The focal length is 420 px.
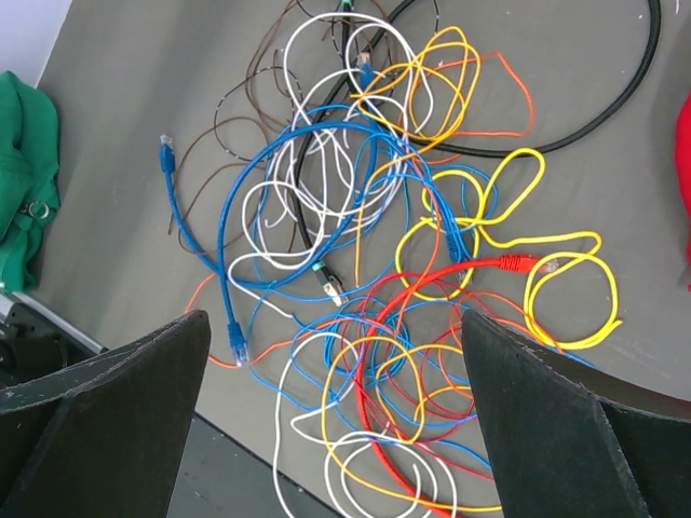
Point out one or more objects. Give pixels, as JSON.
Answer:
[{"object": "black cable", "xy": [584, 131]}]

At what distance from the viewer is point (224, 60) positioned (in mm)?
461

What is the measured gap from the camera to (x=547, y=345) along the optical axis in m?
0.325

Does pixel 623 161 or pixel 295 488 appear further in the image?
pixel 295 488

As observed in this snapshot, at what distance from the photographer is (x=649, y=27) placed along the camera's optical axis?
0.328 m

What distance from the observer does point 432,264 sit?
360 millimetres

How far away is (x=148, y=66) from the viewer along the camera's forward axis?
1.635 ft

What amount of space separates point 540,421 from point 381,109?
1.127 feet

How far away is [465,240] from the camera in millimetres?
350

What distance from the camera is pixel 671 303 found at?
30.3cm

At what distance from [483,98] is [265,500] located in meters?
0.410

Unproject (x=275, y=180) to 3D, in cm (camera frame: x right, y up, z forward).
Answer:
(-6.7, 7.9, 40.9)

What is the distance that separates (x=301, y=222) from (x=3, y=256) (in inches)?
14.92

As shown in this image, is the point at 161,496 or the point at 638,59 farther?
the point at 638,59

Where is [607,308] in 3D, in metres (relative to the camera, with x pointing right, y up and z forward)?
(0.197, -0.034, 0.316)

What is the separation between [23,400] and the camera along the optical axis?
0.072 m

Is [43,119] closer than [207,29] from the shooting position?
No

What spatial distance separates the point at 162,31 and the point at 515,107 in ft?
1.357
